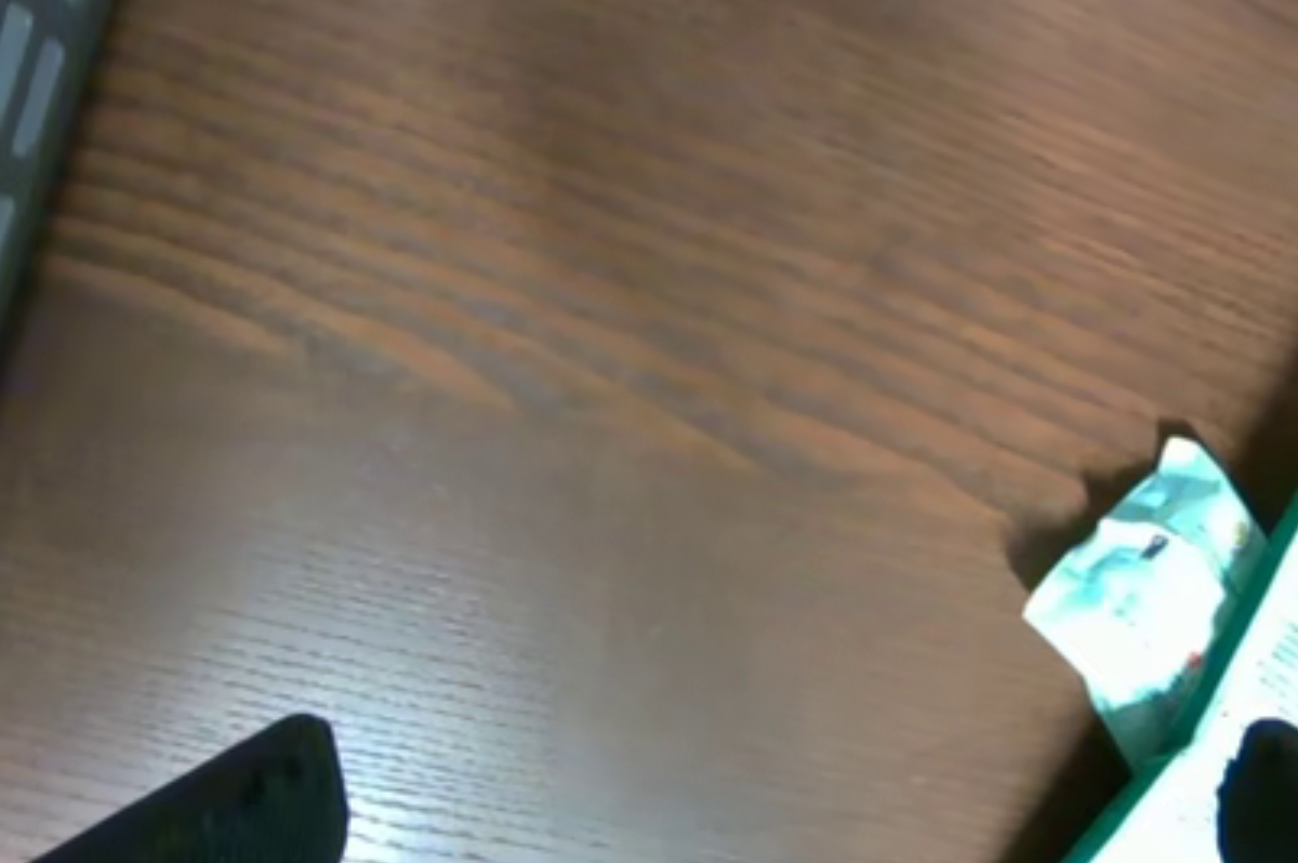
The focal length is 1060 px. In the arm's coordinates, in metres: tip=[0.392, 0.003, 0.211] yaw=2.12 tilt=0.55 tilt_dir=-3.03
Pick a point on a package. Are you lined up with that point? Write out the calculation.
Package: at (1130, 601)
Spot straight below the gripper: (570, 545)
Gap right in the image ≈ 0.165 m
Gap up in the image ≈ -0.016 m
Image right, in the arm's axes = (cos(yaw), sin(yaw)) = (cos(2.12), sin(2.12)) = (-0.522, 0.853)
Image up, in the arm's axes = (-sin(yaw), cos(yaw)) = (-0.853, -0.522)
Move = gap right × image right + gap up × image up = 0.165 × (-0.522, 0.853) + (-0.016) × (-0.853, -0.522) = (-0.072, 0.149) m
Goal = tip + move = (0.392, 0.003) + (-0.072, 0.149) = (0.320, 0.152) m
Length of the move = √((-0.072)² + 0.149²) = 0.165 m
Lined up (within 0.02 m)? 0.165 ≥ 0.02, so no
